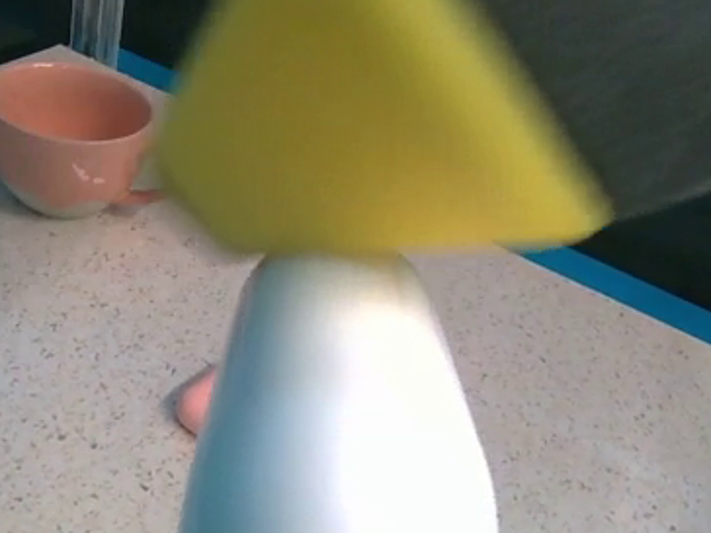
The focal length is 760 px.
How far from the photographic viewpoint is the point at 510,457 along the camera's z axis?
47.2 cm

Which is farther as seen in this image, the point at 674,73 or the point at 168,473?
the point at 168,473

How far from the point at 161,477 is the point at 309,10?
1.201 ft

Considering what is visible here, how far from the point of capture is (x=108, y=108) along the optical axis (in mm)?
561

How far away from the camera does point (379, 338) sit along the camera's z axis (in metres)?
0.058

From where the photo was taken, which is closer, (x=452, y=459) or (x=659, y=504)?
(x=452, y=459)

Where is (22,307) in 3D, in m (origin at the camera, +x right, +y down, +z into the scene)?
(-0.205, 0.025, 0.451)

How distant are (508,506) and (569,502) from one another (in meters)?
0.041

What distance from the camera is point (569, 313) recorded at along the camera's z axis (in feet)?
2.048

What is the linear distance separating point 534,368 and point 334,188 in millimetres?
511

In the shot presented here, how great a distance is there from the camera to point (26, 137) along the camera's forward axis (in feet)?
1.538

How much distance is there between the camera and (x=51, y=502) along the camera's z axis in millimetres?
353

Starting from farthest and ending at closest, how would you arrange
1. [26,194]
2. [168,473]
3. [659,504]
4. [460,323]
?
[460,323] → [26,194] → [659,504] → [168,473]

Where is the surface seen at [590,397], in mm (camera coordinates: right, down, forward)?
(164, 92, 543)

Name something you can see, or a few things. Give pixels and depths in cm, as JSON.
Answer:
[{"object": "white case", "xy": [329, 524], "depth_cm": 4.5}]

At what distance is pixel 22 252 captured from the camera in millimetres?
492

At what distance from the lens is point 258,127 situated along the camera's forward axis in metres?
0.064

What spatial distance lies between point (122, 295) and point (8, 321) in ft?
0.245
